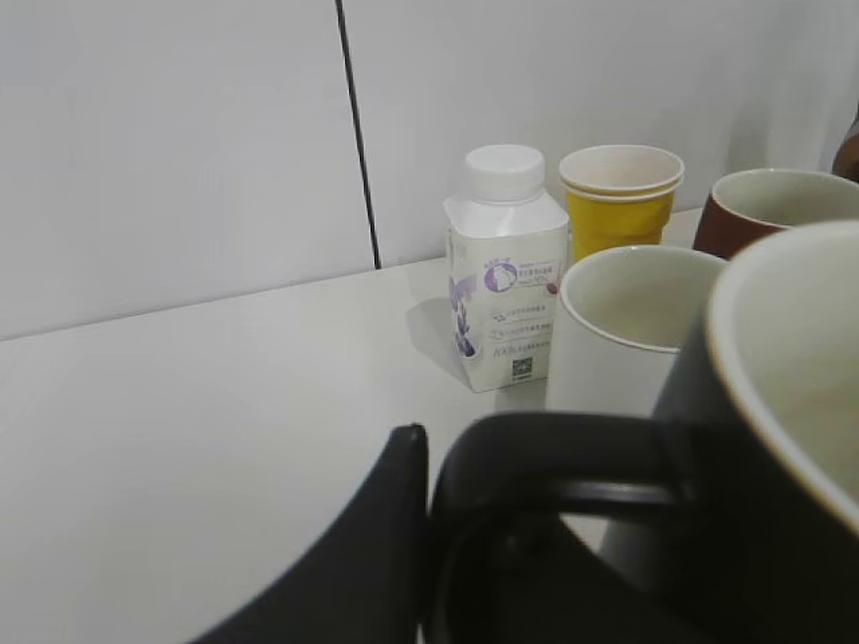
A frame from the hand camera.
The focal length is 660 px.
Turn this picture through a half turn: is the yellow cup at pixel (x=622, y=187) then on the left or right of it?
left
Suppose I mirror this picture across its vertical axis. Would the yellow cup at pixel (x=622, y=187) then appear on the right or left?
left
